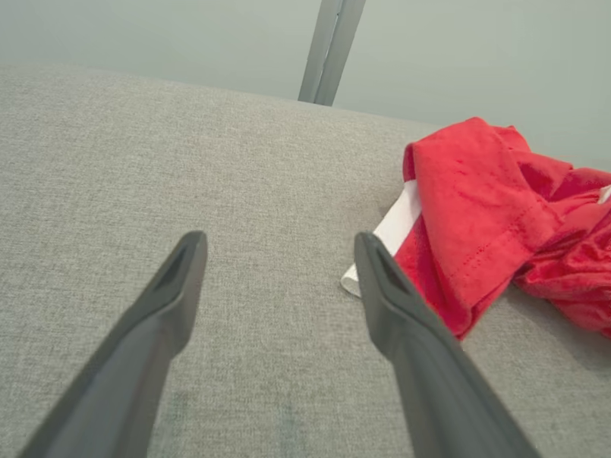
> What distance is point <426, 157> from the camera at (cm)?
Depth: 22.2 centimeters.
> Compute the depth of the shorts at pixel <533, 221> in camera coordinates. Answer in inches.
Depth: 7.9 inches.
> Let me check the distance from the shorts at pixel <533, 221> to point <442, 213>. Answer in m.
The distance is about 0.044 meters.
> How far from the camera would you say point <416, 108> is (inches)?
That's 30.5 inches.
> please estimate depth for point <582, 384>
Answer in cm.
The camera is 20.3 centimeters from point <582, 384>.
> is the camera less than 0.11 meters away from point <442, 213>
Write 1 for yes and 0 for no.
0
